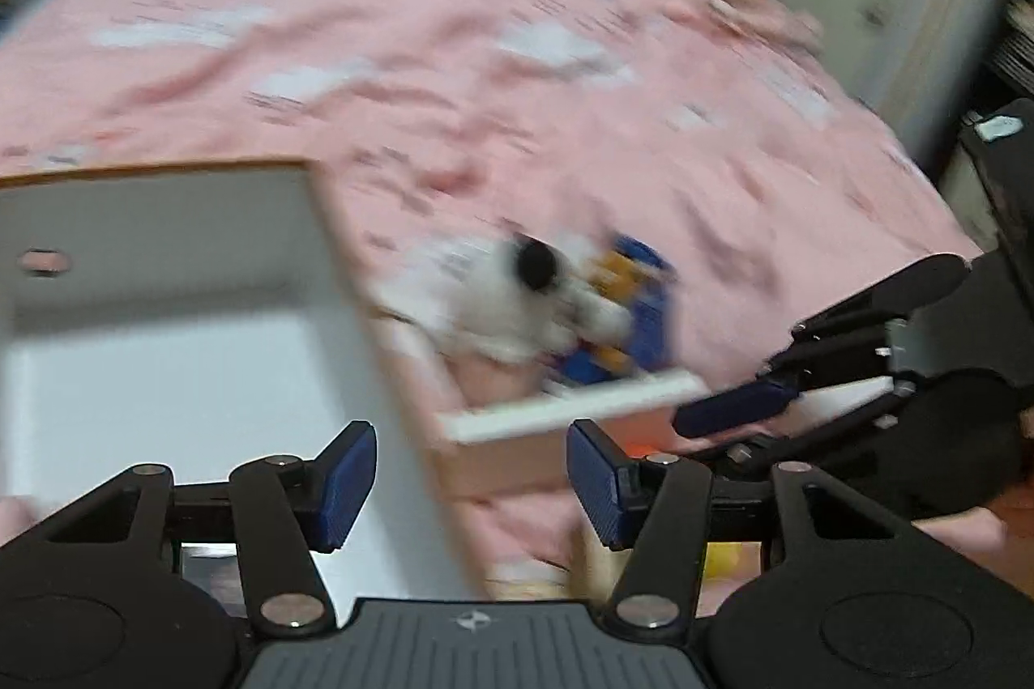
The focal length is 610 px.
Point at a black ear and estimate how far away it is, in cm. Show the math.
Pixel: (535, 262)
Edge pixels: (534, 291), (540, 241)
Span in pixels = sqrt((540 - 534)^2 + (291 - 241)^2) = 50 px
True span: about 3.1 cm
Depth = focal length * true span / span in pixels = 610 * 3.1 / 50 = 37.8 cm
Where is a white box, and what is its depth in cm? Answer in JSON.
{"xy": [207, 335], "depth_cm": 37.3}
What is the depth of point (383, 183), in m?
0.447
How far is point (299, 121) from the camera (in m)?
0.557
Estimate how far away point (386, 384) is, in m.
0.280
